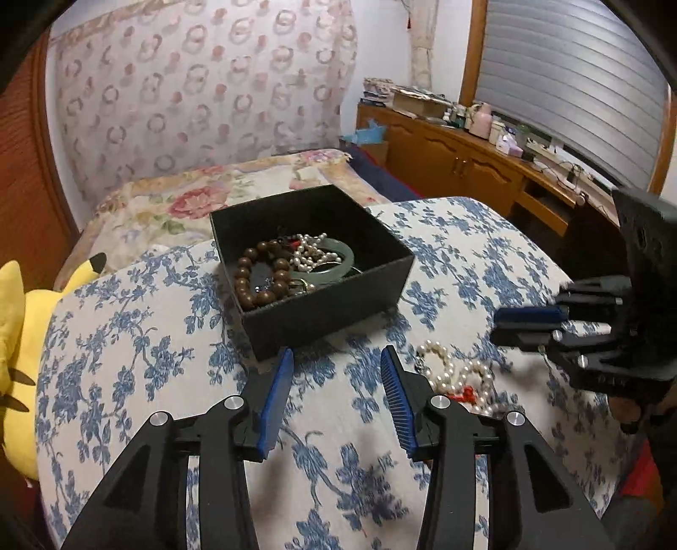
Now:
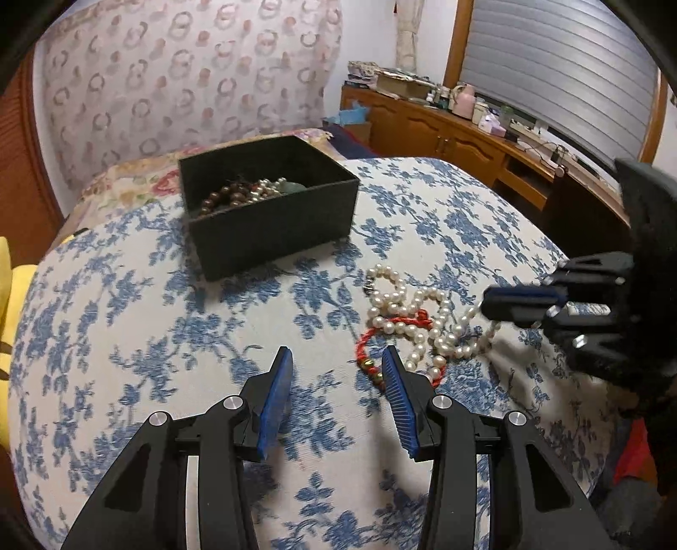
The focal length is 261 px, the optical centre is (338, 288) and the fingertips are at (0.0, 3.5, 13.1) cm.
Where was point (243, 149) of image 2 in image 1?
[279, 201]
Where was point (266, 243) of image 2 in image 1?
[319, 323]
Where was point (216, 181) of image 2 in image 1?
[250, 230]
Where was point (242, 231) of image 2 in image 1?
[297, 317]
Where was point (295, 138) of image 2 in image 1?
[335, 190]
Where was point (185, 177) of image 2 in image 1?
[218, 231]
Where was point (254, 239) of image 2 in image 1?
[309, 322]
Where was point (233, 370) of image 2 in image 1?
[296, 457]
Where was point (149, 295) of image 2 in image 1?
[193, 371]
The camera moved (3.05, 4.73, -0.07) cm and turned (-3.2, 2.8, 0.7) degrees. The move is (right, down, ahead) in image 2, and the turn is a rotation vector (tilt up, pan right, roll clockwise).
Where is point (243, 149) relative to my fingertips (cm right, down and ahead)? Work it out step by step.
Match in image 1: (279, 201)
Lens distortion: too large to triangulate
Depth ≈ 22.8 cm
Right of the camera ≈ -9.8 cm
Down from the camera ≈ -14.3 cm
Offset = (right, down, depth) - fingertips = (-9.8, -14.3, 22.8) - (0.0, 3.5, 13.1) = (-9.8, -17.8, 9.7) cm
Between the fingers? no
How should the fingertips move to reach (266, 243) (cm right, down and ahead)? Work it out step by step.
Match in image 1: (319, 323)
Lens distortion: small
Corrected for the turn = (319, 323) rotated by (3.2, -2.8, -0.7) degrees = (307, 309)
Parallax in y = 309 - 243 = 66 px
Pixels from centre = 309 - 288 = 21 px
Depth = (focal length × move down - pixels from centre × move ahead) / parallax = (261 × 4.73 - 21 × (-0.07)) / 66 = (1234.53 - (-1.47)) / 66 = 1236 / 66 = 18.7 cm
Right of the camera ≈ -5.3 cm
Down from the camera ≈ -3.3 cm
Offset = (right, down, depth) - fingertips = (-5.3, -3.3, 18.7) - (0.0, 3.5, 13.1) = (-5.3, -6.8, 5.6) cm
Between the fingers? no
